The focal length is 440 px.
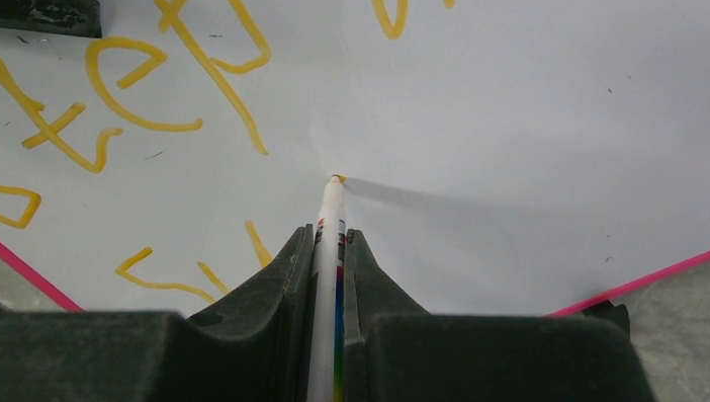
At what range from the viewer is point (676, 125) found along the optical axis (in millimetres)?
193

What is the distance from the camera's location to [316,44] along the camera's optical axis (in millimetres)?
155

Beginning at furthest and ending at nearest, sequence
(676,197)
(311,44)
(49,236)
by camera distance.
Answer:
1. (676,197)
2. (49,236)
3. (311,44)

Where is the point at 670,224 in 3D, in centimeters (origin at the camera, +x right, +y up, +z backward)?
(16.2, -1.2, -22.7)

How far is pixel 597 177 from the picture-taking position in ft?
0.670

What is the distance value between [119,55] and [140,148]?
0.037 meters

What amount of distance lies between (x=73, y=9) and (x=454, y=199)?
0.533ft

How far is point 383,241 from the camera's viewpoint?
0.210 metres

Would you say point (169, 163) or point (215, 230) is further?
point (215, 230)

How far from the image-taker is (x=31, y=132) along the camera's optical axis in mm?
161

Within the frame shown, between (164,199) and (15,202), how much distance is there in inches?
2.32

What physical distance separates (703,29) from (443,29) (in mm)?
105

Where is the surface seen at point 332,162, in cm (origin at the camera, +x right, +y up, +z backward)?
(-1.0, 1.6, -18.3)

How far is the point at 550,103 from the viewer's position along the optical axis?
0.180m

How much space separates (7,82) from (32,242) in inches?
2.87

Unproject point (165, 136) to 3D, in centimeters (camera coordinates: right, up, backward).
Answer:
(-7.4, 2.5, -16.8)

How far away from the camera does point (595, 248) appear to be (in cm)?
23.0

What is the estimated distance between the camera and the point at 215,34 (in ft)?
0.490

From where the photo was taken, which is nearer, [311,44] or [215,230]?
[311,44]

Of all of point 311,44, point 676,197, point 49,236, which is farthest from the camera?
point 676,197

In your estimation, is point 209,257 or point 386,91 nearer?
point 386,91

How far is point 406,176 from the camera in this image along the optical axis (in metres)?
0.191
